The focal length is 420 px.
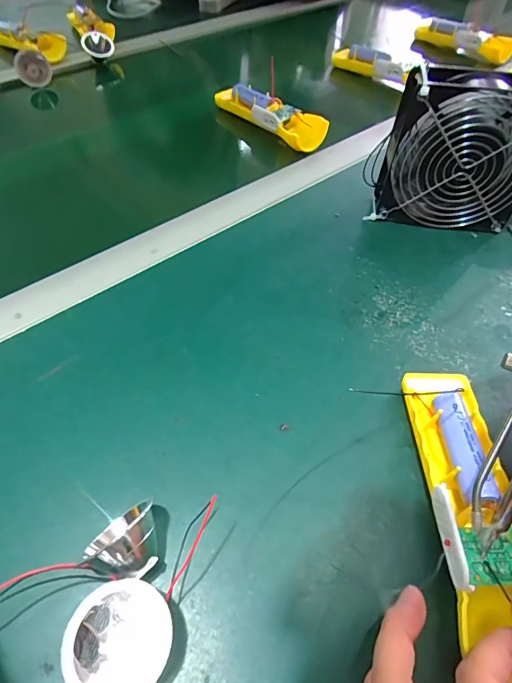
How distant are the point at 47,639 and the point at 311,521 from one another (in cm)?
14.3

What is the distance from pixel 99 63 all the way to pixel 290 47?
1.372 ft

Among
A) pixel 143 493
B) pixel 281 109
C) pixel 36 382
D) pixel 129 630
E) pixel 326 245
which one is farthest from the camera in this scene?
pixel 281 109

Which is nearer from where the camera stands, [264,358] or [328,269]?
[264,358]

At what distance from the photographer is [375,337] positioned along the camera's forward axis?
0.32 metres

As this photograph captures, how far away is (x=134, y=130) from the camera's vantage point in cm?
96.8

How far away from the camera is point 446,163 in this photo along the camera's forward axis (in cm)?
34.8

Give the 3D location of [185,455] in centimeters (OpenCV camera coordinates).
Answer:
(-4.4, 7.1, 26.1)

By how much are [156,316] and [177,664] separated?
0.700ft

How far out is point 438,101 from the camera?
0.31 metres

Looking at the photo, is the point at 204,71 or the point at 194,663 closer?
the point at 194,663

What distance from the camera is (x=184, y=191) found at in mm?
1055

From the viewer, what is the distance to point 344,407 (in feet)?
0.93

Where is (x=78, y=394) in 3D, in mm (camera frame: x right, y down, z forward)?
(-120, 36, 283)

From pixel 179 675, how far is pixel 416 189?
382 mm

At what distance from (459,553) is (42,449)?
24.1cm

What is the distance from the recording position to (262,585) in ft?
0.72

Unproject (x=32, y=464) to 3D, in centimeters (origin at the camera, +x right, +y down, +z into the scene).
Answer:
(-13.5, 7.4, 25.3)

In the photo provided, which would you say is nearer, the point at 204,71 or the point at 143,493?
the point at 143,493

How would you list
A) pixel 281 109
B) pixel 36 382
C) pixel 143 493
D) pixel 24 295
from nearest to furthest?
pixel 143 493 → pixel 36 382 → pixel 24 295 → pixel 281 109

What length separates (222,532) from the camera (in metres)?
0.23

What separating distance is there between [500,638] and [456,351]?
0.609 ft

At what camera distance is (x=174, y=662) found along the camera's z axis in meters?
0.20
